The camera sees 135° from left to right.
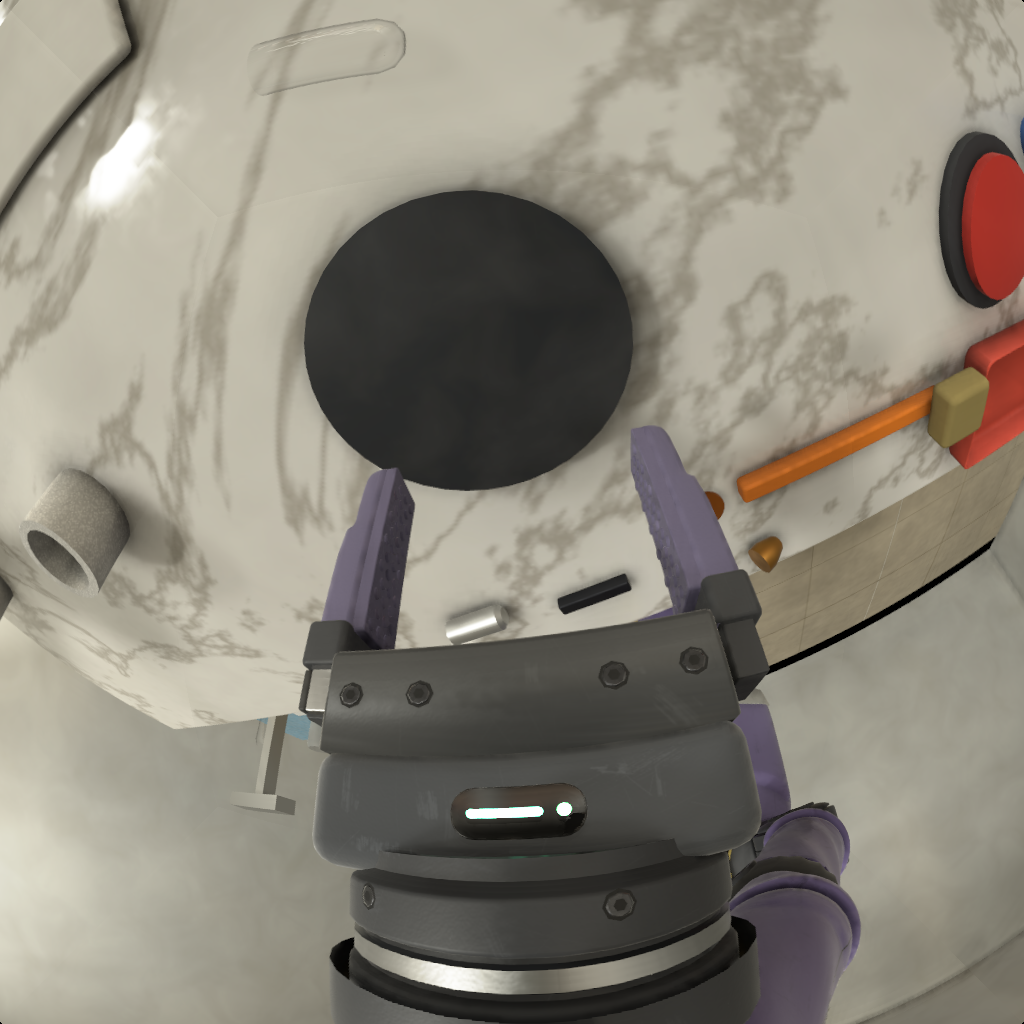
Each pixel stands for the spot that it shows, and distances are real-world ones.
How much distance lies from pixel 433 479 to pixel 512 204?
0.14 m

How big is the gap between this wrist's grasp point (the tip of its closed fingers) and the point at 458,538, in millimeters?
171

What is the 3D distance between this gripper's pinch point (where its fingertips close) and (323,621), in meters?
0.07

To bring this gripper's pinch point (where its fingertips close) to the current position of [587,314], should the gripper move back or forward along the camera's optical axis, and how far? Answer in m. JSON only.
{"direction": "forward", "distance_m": 0.040}

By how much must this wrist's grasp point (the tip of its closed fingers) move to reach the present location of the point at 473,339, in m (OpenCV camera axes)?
(-0.017, -0.059, 0.043)

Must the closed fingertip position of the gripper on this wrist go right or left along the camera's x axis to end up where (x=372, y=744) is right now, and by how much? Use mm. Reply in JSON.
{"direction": "left", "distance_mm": 24}

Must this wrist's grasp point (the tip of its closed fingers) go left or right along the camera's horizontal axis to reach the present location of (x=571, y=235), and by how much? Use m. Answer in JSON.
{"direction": "right", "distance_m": 0.022}

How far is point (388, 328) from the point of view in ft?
0.55

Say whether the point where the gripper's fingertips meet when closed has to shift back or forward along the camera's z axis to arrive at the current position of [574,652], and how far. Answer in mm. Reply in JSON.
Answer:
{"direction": "back", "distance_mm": 63}

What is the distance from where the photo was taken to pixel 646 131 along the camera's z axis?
0.13 meters

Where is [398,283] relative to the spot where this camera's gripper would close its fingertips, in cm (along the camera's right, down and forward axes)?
(-4.7, -7.8, 2.5)

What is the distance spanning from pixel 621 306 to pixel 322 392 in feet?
0.46

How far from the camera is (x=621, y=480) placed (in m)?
0.27

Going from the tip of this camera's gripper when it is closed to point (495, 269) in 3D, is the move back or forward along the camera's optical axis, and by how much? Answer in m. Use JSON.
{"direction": "forward", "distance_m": 0.024}

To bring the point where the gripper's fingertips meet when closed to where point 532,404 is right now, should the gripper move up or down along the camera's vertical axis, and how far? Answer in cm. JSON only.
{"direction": "up", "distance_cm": 3.6}

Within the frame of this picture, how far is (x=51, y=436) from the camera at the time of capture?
0.20 metres

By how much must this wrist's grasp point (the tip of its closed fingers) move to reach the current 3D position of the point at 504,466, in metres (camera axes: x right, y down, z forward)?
(-0.005, -0.010, 0.094)

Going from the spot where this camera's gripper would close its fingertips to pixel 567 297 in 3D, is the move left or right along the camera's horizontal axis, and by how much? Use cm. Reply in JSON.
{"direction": "right", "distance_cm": 2.2}

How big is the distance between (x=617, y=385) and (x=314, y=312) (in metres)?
0.14

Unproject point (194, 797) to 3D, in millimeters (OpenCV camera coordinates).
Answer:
(-1814, 1631, 1636)
